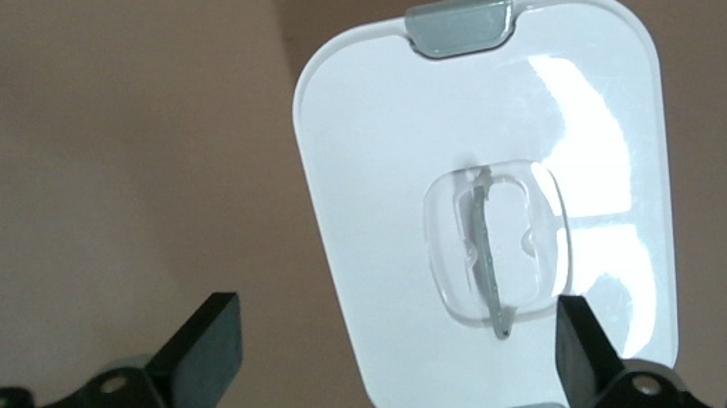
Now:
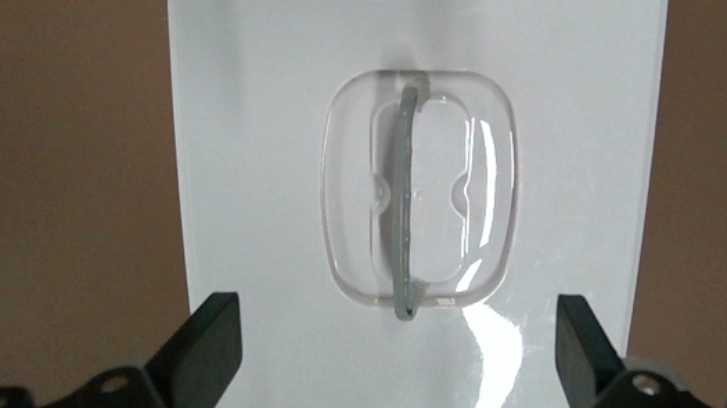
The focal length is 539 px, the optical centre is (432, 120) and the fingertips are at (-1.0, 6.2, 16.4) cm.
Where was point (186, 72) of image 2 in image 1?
[322, 198]
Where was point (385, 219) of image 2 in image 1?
[476, 269]
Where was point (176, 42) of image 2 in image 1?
[311, 179]
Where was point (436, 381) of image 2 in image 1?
[535, 372]
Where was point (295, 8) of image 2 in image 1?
[387, 142]
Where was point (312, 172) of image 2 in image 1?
[419, 246]
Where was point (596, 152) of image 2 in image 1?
[623, 197]
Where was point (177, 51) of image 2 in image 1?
[313, 185]
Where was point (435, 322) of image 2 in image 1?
[527, 332]
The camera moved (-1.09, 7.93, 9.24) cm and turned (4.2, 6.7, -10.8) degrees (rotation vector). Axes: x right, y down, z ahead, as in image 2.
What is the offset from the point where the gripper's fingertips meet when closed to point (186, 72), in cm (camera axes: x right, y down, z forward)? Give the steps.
Same point in image 1: (322, 198)
Lens distortion: small
Without the rotation = (322, 198) rotated by (-4.2, -6.7, 10.8) degrees = (236, 213)
Parallax in y = 213 - 72 = 141 px
Pixels from centre = 213 - 120 = 93 px
Depth = (focal length * move down - pixels from centre * move ahead) / parallax = (539 * 7.93 - 93 * 9.24) / 141 = (4274.27 - 859.32) / 141 = 3414.95 / 141 = 24.2 cm
Right of the camera = (x - centre x) * depth / focal length = (186 - 432) * 24.2 / 539 = -11.0 cm
Down from the camera = (y - centre y) * depth / focal length = (72 - 120) * 24.2 / 539 = -2.2 cm
Offset = (right, down, depth) - fingertips = (-11.0, -2.2, 24.2) - (-1.0, 6.2, 16.4) = (-10.0, -8.4, 7.8) cm
Would closing now pinch that exact spot? no
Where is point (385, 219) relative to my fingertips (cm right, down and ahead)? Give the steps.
Same point in image 1: (476, 269)
Lens distortion: small
Without the rotation = (476, 269) rotated by (-4.2, -6.7, 10.8) degrees = (380, 312)
Parallax in y = 312 - 219 = 93 px
Pixels from centre = 312 - 120 = 192 px
Depth = (focal length * move down - pixels from centre * move ahead) / parallax = (539 * 7.93 - 192 * 9.24) / 93 = (4274.27 - 1774.08) / 93 = 2500.19 / 93 = 26.9 cm
Right of the camera = (x - centre x) * depth / focal length = (385 - 432) * 26.9 / 539 = -2.3 cm
Down from the camera = (y - centre y) * depth / focal length = (219 - 120) * 26.9 / 539 = 4.9 cm
Offset = (right, down, depth) - fingertips = (-2.3, 4.9, 26.9) - (-1.0, 6.2, 16.4) = (-1.3, -1.3, 10.5) cm
Would closing now pinch that exact spot? no
